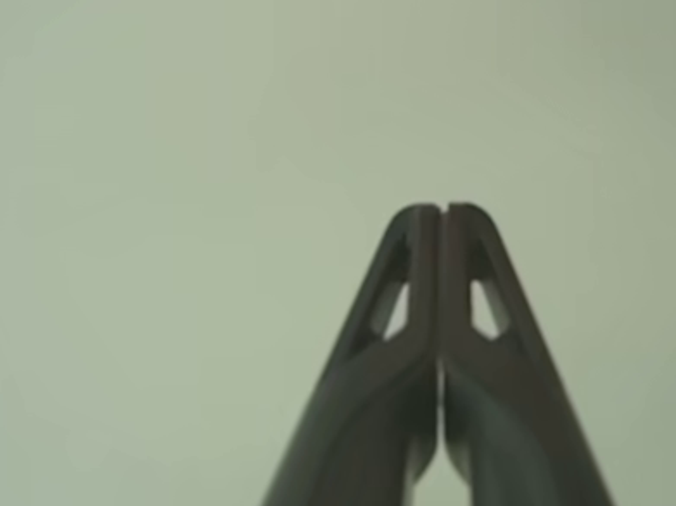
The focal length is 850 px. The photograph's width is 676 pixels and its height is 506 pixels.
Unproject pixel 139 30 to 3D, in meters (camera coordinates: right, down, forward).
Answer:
(-0.123, -0.143, 0.565)

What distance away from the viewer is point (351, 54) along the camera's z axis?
567mm

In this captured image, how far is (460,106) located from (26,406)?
408 millimetres

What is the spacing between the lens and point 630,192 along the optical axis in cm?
61.1

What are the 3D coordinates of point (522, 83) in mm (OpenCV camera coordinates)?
(128, -117, 572)

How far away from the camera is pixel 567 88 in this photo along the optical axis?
572 millimetres

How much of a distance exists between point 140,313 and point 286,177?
157 mm

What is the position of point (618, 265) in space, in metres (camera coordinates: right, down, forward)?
(0.219, 0.009, 0.642)

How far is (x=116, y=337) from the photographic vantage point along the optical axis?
68.1cm

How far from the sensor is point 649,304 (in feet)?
2.161

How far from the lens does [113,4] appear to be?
0.558 m

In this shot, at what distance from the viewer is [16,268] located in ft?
2.140

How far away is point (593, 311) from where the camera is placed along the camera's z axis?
66.1 cm

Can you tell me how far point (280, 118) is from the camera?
59.1 centimetres
